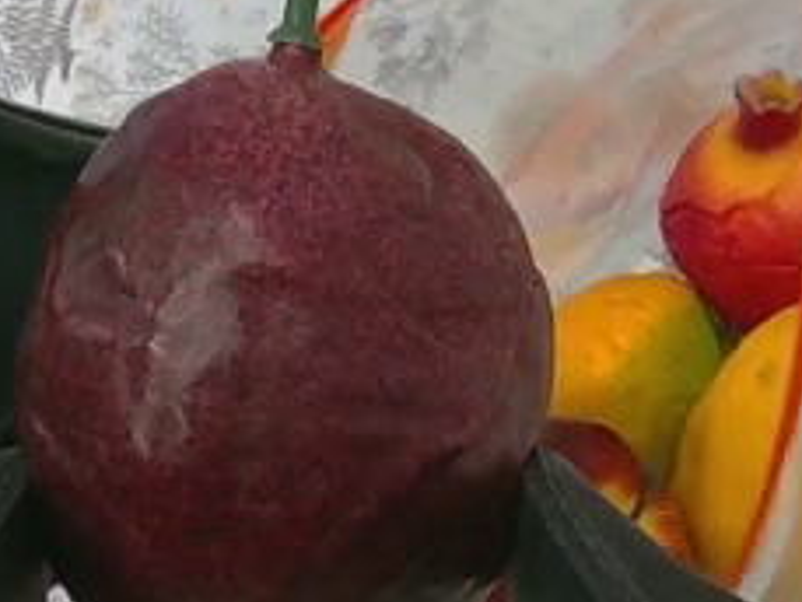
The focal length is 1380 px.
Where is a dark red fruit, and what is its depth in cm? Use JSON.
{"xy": [281, 390], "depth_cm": 12.0}
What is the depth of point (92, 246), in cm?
12.7
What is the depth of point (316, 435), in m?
0.120
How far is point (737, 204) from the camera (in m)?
0.344
